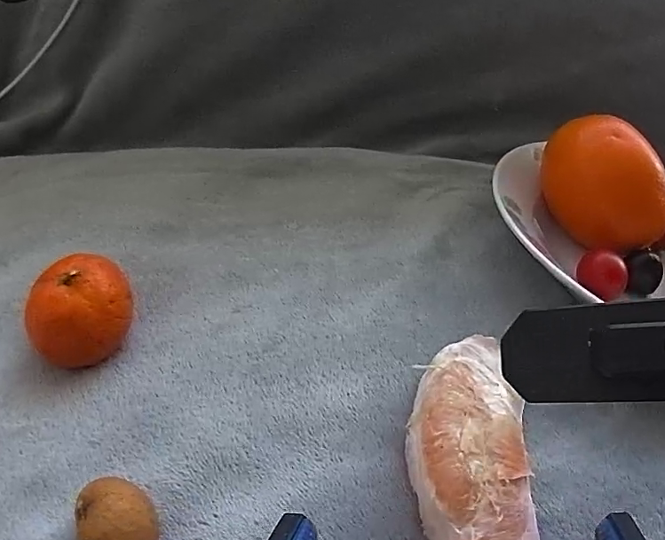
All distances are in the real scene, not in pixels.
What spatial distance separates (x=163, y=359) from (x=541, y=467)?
13.7cm

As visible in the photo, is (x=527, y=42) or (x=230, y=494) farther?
(x=527, y=42)

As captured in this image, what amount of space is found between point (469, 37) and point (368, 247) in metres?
0.161

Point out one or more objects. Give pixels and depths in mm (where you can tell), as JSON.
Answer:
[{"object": "brown longan", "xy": [116, 525], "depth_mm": 123}, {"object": "floral plate", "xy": [522, 219]}, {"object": "dark grey cushion", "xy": [291, 24], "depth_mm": 295}, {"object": "small mandarin", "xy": [78, 309], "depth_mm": 169}, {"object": "peeled pomelo segment", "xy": [478, 494], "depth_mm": 134}]

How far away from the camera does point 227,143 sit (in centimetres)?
33.2

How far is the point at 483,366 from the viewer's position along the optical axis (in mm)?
174

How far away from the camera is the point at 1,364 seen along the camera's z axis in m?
0.177

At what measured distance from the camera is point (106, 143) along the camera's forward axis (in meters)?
0.321

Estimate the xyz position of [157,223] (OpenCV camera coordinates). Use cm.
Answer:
(-8.0, -2.3, 24.0)

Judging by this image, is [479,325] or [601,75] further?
[601,75]

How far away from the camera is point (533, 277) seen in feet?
0.800

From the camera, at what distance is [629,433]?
0.180 m

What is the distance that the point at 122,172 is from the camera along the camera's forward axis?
269 millimetres

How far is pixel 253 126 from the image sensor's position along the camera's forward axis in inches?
13.03

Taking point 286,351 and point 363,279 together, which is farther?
point 363,279

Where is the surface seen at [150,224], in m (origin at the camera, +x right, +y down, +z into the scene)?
(-0.083, -0.023, 0.239)

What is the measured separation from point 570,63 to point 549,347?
0.950 ft

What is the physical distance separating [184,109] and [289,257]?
14.8cm
